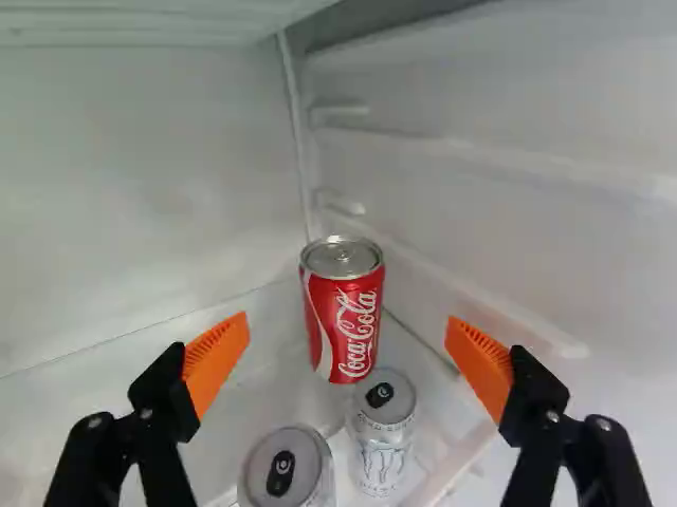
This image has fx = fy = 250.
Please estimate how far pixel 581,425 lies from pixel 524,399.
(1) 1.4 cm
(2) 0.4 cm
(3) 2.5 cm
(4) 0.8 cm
3

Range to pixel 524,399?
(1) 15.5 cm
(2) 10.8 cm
2

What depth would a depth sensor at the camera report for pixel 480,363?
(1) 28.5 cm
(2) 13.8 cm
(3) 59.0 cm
2

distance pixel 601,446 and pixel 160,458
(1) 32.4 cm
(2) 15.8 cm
2

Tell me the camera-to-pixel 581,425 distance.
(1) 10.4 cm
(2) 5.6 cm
1

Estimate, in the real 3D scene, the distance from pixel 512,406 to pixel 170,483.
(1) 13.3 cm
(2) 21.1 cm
1

